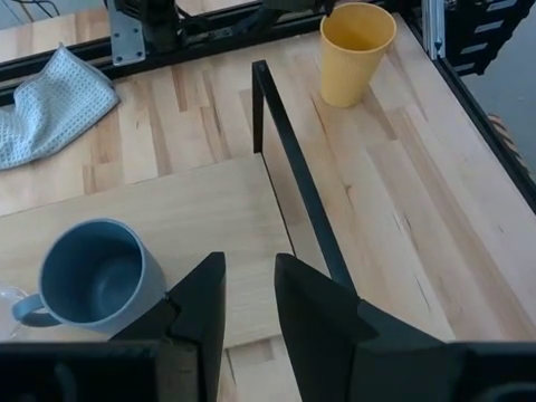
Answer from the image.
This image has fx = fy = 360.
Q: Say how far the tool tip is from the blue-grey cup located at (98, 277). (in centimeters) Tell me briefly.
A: The separation between the fingertips and the blue-grey cup located at (98, 277) measures 27.7 cm.
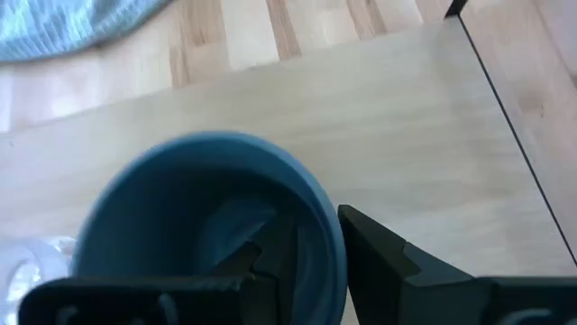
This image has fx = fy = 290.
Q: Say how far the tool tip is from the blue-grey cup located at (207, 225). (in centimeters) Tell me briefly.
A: The separation between the fingertips and the blue-grey cup located at (207, 225) measures 5.8 cm.
